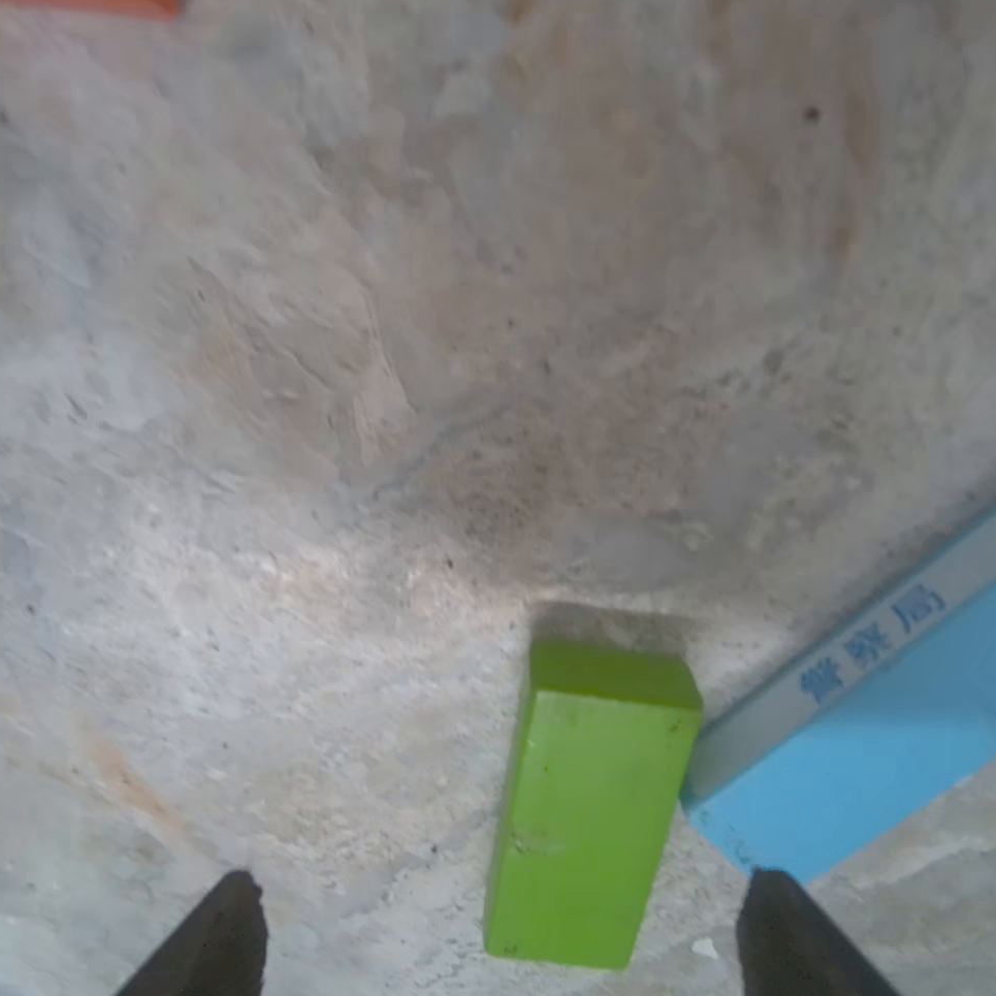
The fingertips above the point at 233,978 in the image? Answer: yes
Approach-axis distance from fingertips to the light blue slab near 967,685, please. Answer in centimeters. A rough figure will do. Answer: 3
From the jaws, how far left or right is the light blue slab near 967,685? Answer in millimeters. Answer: 77 to the right
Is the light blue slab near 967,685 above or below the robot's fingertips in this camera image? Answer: above
